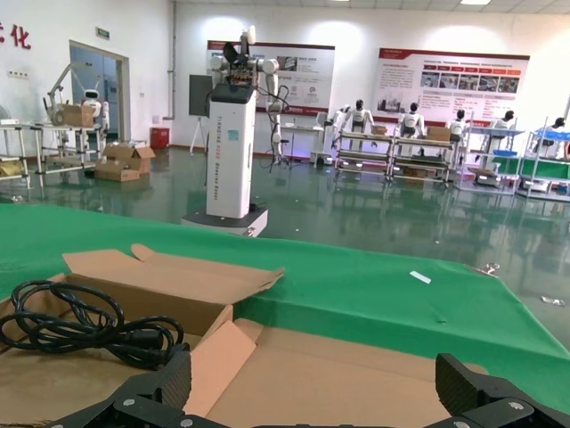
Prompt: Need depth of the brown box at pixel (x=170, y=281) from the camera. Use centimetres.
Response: 52.6

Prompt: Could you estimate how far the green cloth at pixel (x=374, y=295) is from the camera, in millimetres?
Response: 588

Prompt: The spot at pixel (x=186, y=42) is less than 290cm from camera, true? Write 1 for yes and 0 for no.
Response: 0

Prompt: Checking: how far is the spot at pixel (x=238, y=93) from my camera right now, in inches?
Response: 97.1

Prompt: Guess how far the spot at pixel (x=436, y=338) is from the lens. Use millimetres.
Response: 473

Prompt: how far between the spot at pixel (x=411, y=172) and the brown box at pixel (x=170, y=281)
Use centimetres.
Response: 593.2

